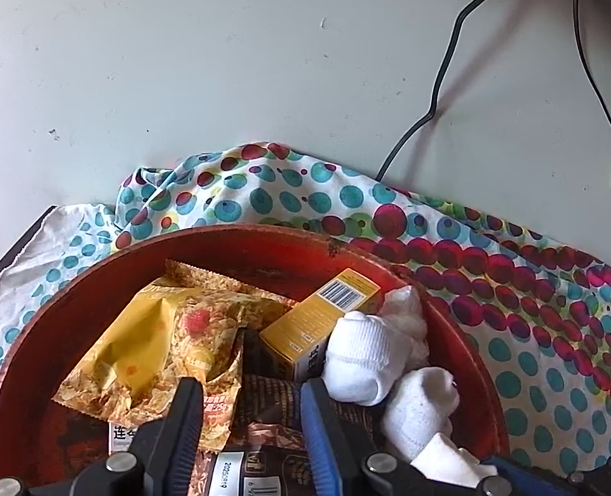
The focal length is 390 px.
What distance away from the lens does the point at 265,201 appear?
36.2 cm

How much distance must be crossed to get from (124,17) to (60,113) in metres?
0.189

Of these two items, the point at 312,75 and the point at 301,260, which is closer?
the point at 301,260

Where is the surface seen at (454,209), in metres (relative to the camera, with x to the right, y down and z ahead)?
(0.166, -0.045, 0.409)

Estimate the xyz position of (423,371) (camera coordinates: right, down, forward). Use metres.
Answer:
(0.067, 0.067, 0.202)

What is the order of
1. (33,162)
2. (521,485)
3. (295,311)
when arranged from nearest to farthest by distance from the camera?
(521,485) < (295,311) < (33,162)

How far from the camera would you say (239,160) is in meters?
0.405

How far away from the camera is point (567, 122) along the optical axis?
33.0 centimetres

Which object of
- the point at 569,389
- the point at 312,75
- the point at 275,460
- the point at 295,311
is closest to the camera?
the point at 275,460

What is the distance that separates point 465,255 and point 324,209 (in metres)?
0.153

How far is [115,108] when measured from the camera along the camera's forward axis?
43.9cm

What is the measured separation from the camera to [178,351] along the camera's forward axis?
203 millimetres

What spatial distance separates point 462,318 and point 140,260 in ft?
0.909

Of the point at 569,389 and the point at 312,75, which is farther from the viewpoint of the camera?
the point at 312,75

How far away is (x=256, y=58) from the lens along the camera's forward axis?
37.3 centimetres

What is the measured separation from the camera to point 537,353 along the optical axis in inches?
12.27

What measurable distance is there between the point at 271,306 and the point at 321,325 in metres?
0.033

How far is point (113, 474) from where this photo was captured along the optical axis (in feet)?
0.204

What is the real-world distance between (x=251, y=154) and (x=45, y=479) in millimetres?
357

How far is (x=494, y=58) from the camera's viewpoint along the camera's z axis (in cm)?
31.6

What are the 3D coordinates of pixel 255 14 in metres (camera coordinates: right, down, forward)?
(-0.042, -0.237, 0.341)

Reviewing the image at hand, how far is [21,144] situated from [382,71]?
559mm

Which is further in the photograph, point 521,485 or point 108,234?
point 108,234
